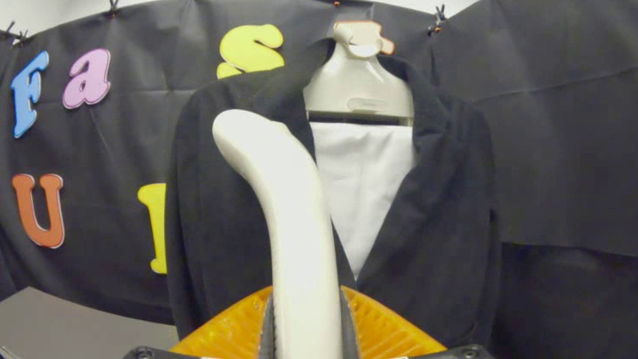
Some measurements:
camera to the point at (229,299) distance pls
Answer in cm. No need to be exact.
Depth: 24 cm.
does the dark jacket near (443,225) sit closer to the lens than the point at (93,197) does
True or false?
True.
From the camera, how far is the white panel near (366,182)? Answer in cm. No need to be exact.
About 28 cm from the camera.
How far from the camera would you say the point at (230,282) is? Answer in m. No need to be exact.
Estimated at 0.24 m.
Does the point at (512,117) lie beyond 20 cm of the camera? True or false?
True.
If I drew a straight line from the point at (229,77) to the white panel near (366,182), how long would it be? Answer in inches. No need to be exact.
Around 8 in, point to point.
